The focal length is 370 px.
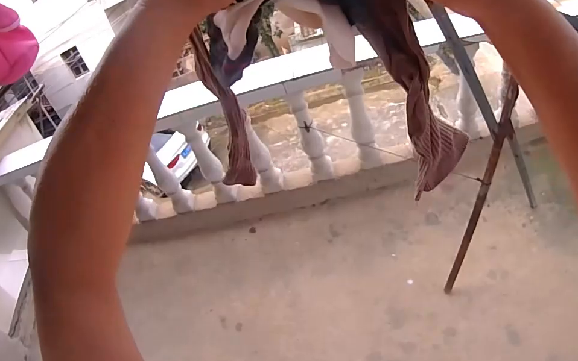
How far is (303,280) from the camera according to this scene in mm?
1673

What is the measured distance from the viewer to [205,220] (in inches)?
76.52

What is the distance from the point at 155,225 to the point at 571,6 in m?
2.425

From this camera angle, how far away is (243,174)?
425 millimetres

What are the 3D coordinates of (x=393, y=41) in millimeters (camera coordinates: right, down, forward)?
(77, -105, 258)

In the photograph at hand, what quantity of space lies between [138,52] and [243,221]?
1806 mm

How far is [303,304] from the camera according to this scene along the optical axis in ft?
5.272

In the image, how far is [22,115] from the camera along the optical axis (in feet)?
6.269

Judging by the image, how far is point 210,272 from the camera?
182.1 centimetres

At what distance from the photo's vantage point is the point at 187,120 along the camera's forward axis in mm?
1699

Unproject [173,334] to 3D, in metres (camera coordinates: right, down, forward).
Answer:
(-0.571, 0.740, 1.611)

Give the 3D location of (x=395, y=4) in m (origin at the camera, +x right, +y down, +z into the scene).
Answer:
(0.072, -0.123, 0.230)

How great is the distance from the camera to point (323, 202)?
6.339 feet

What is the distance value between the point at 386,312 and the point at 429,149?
4.282 ft

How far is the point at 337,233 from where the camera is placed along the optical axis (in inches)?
71.62
